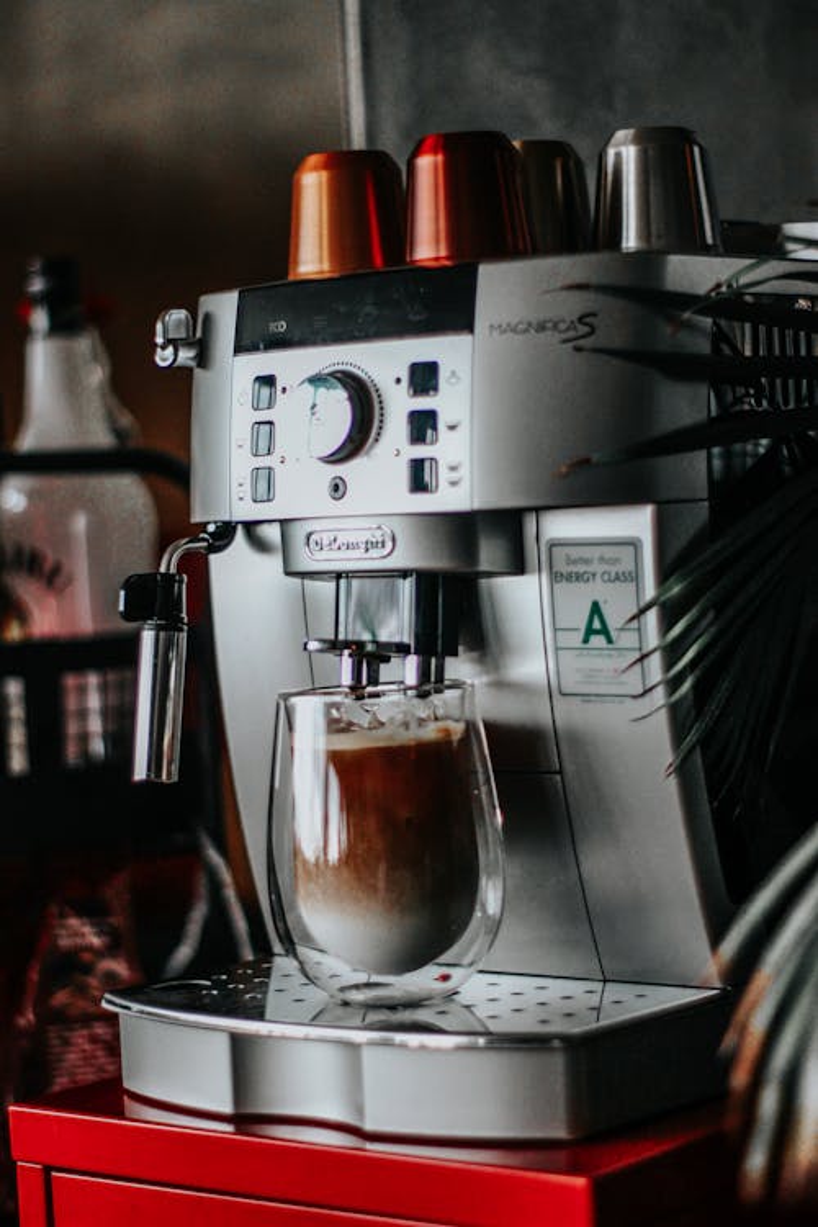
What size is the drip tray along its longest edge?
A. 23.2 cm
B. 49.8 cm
A
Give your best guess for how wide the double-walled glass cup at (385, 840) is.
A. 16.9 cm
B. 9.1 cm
B
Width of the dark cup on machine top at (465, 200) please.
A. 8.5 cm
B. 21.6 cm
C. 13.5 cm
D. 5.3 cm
D
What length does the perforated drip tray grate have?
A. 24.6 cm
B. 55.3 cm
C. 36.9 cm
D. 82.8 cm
A
